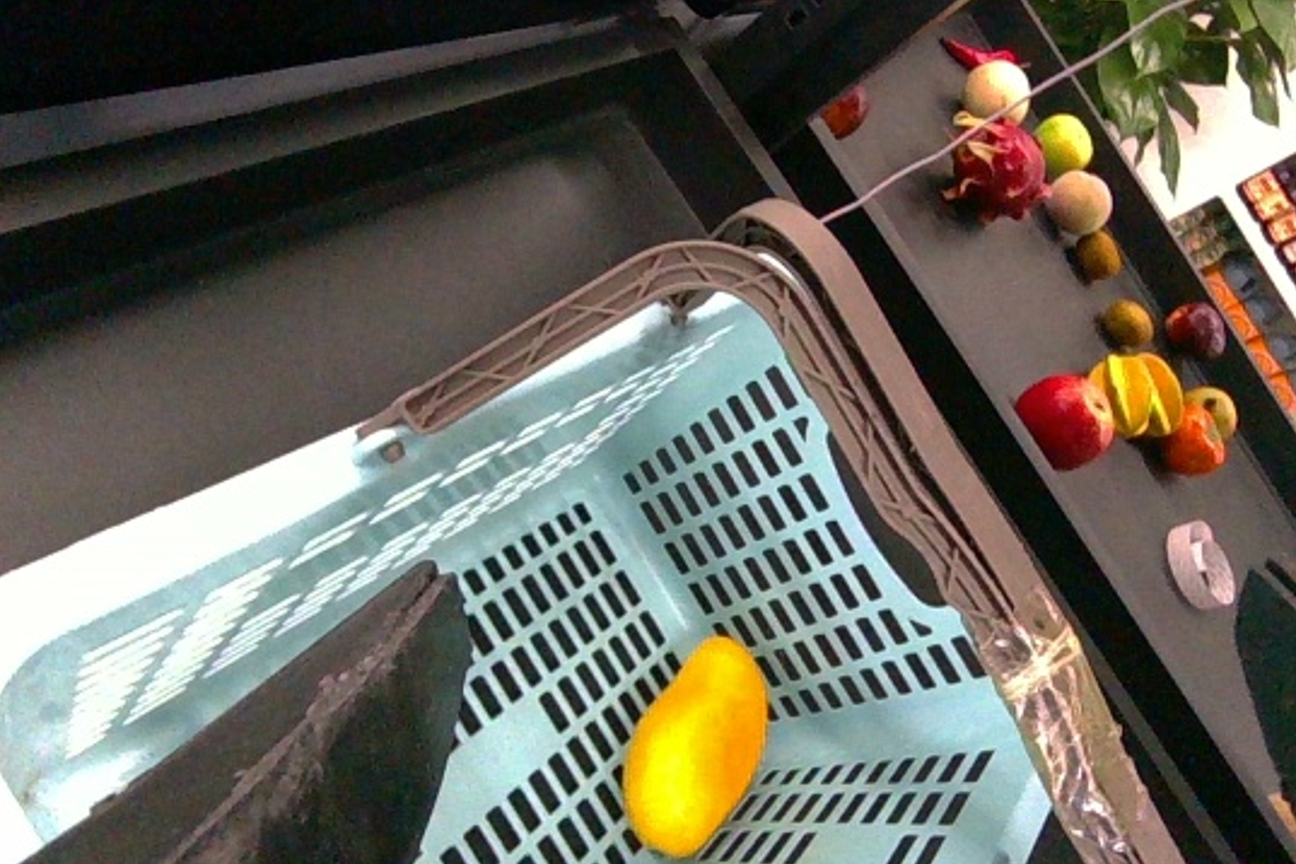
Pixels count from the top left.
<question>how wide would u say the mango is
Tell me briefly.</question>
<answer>The estimated width of the mango is 3 inches.</answer>
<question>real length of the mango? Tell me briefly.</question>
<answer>The object referred to as the mango is roughly 4 inches long.</answer>
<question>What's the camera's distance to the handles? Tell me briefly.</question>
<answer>The z-distance from the camera to the handles is 10 inches.</answer>
